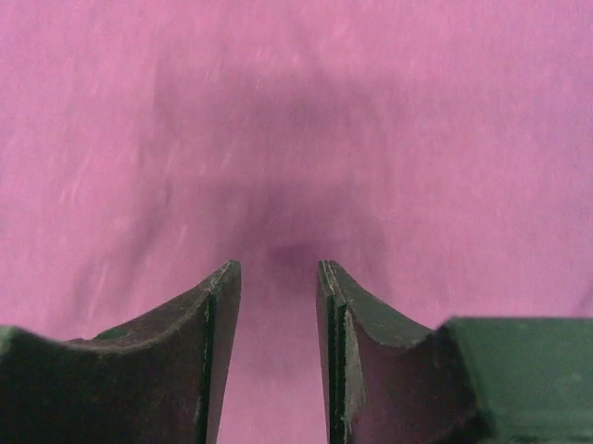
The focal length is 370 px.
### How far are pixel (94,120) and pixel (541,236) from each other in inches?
8.0 in

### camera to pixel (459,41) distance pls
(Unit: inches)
5.8 in

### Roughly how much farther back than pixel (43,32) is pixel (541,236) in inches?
1.2 in

